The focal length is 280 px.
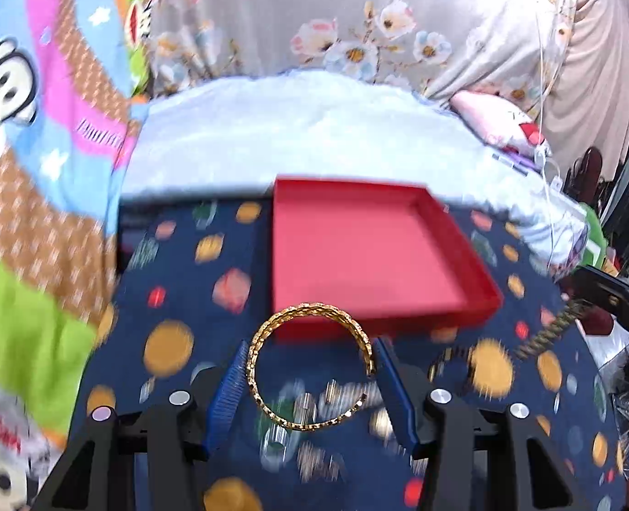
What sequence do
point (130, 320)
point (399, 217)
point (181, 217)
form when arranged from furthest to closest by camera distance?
point (399, 217), point (181, 217), point (130, 320)

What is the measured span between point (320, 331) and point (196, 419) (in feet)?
0.610

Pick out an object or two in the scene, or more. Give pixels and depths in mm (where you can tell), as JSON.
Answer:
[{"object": "chain", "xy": [541, 333]}, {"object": "empty red tray", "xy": [354, 256], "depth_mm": 355}, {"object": "gold bangle", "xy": [308, 311]}]

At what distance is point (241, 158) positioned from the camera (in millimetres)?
450

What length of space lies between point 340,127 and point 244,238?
426mm

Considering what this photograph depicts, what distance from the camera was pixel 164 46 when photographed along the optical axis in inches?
29.49

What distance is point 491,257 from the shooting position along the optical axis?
1.286ft

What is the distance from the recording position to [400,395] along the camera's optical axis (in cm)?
7.6

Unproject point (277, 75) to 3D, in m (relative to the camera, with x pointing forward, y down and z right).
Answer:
(0.961, -0.727, -0.143)

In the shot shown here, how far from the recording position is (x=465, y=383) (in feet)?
0.773

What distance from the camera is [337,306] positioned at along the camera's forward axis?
0.295 m

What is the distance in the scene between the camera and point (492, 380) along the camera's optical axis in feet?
0.781

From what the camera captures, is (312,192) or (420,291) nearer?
(420,291)

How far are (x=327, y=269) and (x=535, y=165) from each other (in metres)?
1.102

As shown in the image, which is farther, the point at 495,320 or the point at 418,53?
the point at 418,53

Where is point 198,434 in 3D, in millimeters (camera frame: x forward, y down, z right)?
(59, 48, -31)

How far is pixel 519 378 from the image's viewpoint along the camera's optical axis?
23.7 cm

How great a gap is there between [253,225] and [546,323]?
45.7 centimetres
